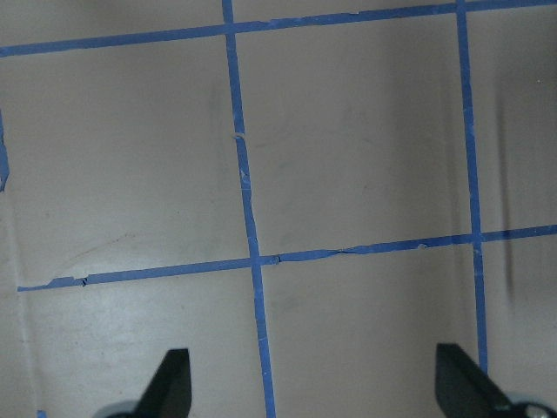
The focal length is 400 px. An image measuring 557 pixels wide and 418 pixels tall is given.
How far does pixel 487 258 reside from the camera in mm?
436

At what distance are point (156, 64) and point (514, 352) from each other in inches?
19.40

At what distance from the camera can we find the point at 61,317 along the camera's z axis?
42.6 centimetres

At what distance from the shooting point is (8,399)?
1.416 ft

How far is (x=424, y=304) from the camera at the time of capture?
43.8cm

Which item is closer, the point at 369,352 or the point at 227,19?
the point at 227,19

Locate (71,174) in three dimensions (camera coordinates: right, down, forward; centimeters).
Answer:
(-21.4, -3.5, 41.4)

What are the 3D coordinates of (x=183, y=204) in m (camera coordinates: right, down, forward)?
(-0.101, -0.005, 0.421)

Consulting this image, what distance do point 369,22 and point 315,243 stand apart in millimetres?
234

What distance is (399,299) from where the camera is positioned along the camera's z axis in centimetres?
43.7

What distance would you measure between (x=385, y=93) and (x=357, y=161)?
7.6 cm

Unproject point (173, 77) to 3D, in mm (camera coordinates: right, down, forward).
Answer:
(-108, -134, 410)

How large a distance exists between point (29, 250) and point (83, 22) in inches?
9.42

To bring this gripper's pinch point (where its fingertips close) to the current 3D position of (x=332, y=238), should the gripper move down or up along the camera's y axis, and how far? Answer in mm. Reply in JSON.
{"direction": "up", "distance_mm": 27}

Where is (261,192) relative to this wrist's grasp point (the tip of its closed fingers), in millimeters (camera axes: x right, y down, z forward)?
(-31, -75, 263)

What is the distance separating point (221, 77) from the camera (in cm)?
41.2

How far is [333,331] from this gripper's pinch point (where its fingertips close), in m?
0.29

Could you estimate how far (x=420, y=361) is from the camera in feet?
1.46

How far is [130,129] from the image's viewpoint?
1.355 ft

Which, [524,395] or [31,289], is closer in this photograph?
[31,289]

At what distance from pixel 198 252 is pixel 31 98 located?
22.9 cm

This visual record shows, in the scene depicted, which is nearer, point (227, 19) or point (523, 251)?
point (227, 19)

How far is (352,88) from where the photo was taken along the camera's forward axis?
41.7cm

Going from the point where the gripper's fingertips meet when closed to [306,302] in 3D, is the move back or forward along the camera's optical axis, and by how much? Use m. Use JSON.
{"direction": "forward", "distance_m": 0.274}

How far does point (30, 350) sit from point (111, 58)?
1.040 ft
